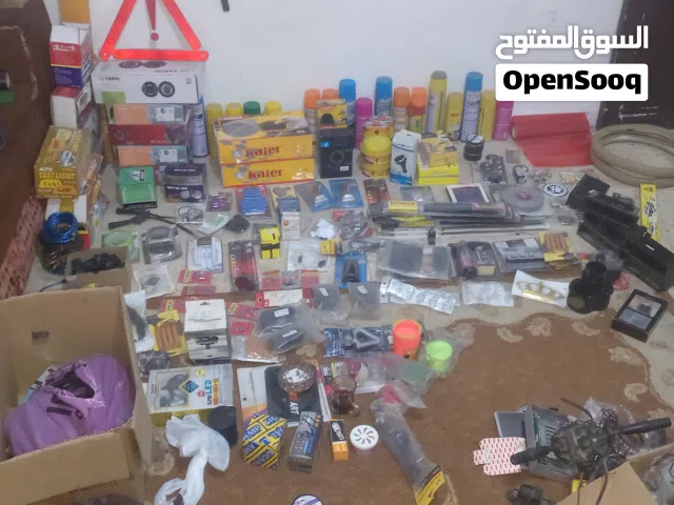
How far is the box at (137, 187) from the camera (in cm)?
279.2
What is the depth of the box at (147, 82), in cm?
275.6
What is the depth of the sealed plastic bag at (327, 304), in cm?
230.6
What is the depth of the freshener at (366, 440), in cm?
184.5
